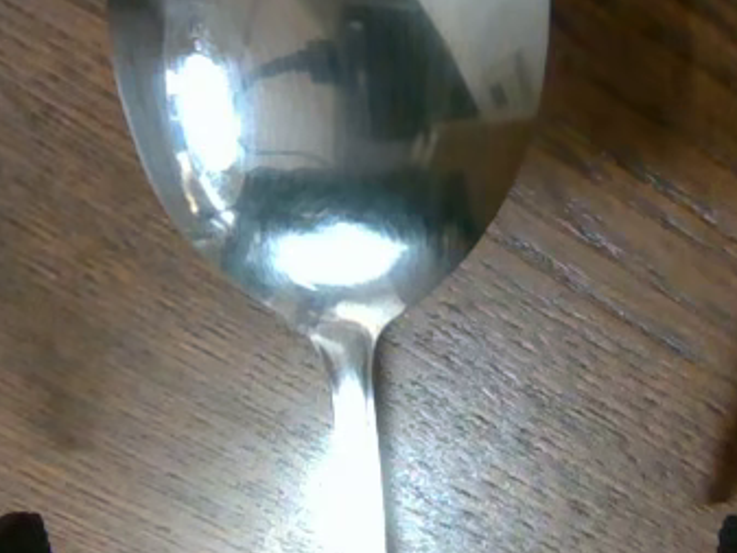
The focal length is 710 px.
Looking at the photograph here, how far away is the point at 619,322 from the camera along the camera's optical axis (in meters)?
0.090

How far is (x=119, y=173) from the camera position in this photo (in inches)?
3.41

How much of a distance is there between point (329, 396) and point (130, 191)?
0.038 metres

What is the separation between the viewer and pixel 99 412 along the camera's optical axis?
102 millimetres

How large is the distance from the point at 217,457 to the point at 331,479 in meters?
0.017

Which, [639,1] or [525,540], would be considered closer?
[639,1]

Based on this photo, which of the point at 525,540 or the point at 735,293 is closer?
the point at 735,293

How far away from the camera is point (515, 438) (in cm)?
9.9

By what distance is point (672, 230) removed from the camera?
0.084 metres

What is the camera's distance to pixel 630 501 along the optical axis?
0.102 metres

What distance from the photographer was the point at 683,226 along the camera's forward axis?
84mm

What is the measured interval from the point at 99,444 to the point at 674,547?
0.287 feet

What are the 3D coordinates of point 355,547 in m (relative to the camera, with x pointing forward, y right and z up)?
(0.109, -0.002, -0.042)

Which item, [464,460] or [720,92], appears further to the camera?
[464,460]

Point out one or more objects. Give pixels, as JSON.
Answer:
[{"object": "spoon", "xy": [326, 99]}]

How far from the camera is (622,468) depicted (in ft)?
0.327

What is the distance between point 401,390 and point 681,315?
37 mm

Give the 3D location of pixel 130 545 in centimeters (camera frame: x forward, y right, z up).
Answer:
(11.3, -3.8, -4.3)
